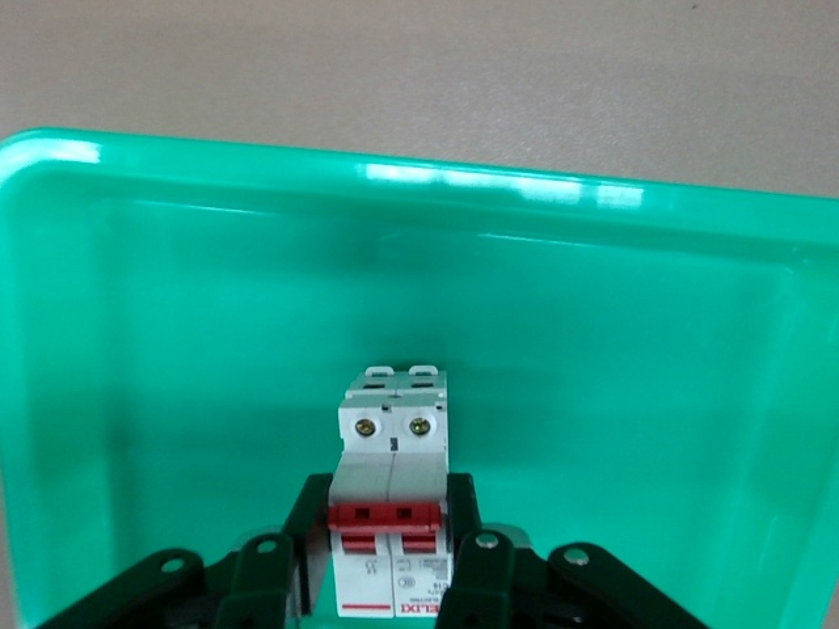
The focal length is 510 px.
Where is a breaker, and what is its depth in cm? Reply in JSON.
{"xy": [388, 511], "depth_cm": 14.2}
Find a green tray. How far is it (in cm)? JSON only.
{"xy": [633, 334], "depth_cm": 20.5}
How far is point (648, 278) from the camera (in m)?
0.20
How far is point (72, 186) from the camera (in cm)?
18.9
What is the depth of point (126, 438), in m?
0.23
